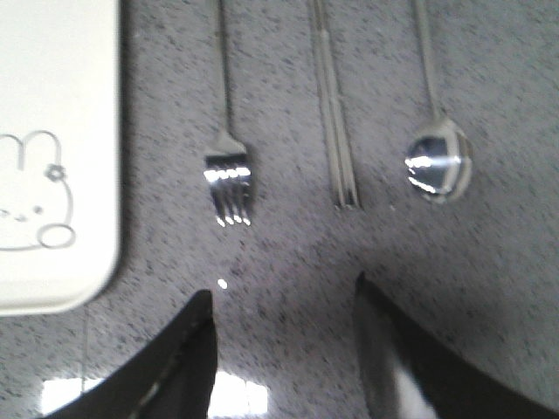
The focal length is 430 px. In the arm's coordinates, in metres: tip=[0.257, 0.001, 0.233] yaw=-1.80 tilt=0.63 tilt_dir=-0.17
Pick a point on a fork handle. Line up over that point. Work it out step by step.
Fork handle: pixel (222, 92)
Going straight down, the gripper lands at: (297, 318)
Offset right in the picture ≈ -0.042 m
Offset up in the picture ≈ 0.138 m
Picture right, in the arm's axes = (cos(yaw), sin(yaw)) = (cos(-1.80), sin(-1.80)) = (-0.227, -0.974)
Picture up, in the arm's axes = (-sin(yaw), cos(yaw)) = (0.974, -0.227)
Move = offset right × picture right + offset up × picture up = -0.042 × (-0.227, -0.974) + 0.138 × (0.974, -0.227) = (0.144, 0.010) m
Target = tip + move = (0.257, 0.001) + (0.144, 0.010) = (0.401, 0.011) m
Length of the move = √(0.144² + 0.010²) = 0.144 m
Lined up to begin with (within 0.02 m)? 0.144 ≥ 0.02, so no
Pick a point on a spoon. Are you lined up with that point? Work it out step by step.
Spoon: pixel (439, 154)
Going straight down, the gripper lands at: (297, 318)
Offset right in the picture ≈ 0.087 m
Offset up in the picture ≈ 0.092 m
Picture right, in the arm's axes = (cos(yaw), sin(yaw)) = (cos(-1.80), sin(-1.80)) = (-0.227, -0.974)
Picture up, in the arm's axes = (-sin(yaw), cos(yaw)) = (0.974, -0.227)
Move = offset right × picture right + offset up × picture up = 0.087 × (-0.227, -0.974) + 0.092 × (0.974, -0.227) = (0.070, -0.106) m
Target = tip + move = (0.257, 0.001) + (0.070, -0.106) = (0.327, -0.105) m
Length of the move = √(0.070² + (-0.106)²) = 0.127 m
Lined up (within 0.02 m)? 0.127 ≥ 0.02, so no
